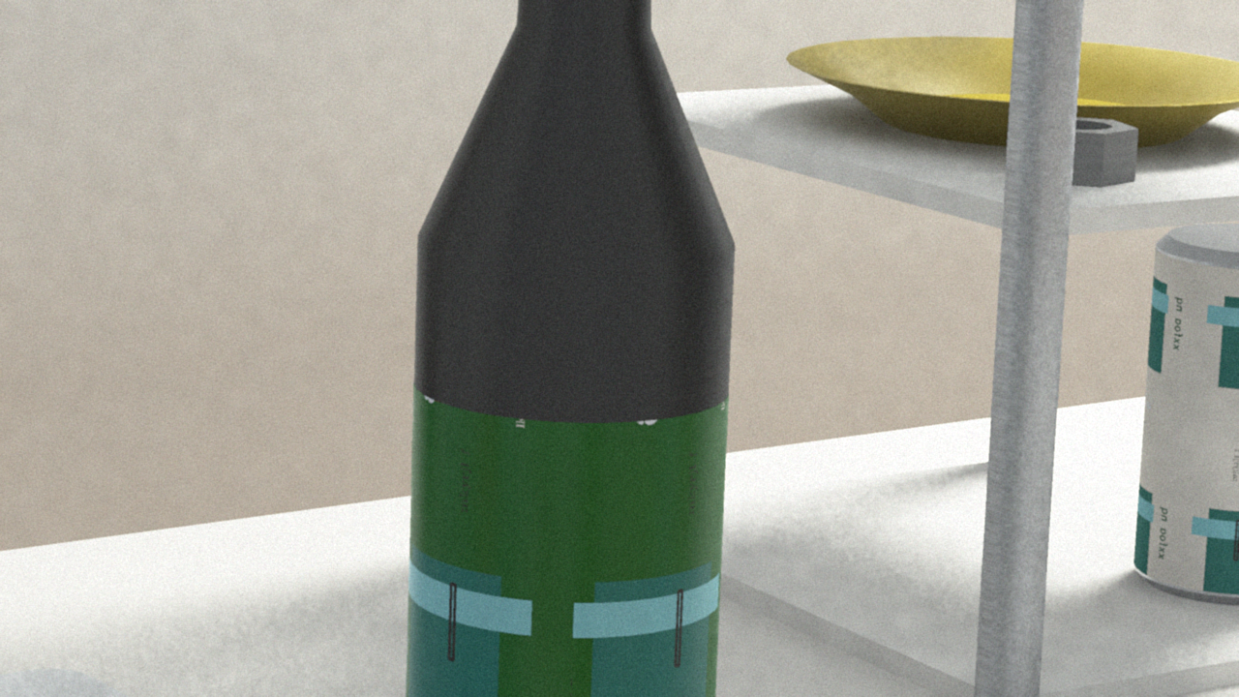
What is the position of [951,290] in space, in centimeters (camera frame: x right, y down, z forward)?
(16.7, -2.9, 178.6)

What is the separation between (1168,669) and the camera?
1.138 m

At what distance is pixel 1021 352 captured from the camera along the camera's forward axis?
1067 mm

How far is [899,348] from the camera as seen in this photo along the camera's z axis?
1.774 meters

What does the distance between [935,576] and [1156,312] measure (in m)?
0.119

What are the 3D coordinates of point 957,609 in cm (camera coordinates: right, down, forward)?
(11.4, 8.8, 119.6)

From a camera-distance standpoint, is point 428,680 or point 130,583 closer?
point 428,680

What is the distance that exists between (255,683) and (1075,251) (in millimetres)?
811

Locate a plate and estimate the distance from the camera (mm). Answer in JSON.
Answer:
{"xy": [992, 76], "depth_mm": 1295}

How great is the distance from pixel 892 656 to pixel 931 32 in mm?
653

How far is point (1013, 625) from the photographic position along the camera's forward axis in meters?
1.084

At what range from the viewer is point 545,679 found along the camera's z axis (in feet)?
2.736

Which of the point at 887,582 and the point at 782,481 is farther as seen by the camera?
the point at 782,481

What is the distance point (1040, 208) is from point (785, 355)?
0.678 metres

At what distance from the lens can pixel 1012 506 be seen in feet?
3.533

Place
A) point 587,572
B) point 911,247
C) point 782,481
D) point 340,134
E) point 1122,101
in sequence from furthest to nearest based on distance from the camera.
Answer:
point 911,247 → point 340,134 → point 782,481 → point 1122,101 → point 587,572

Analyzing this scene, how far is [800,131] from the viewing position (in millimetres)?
1208

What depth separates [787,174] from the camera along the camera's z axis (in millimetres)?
1711
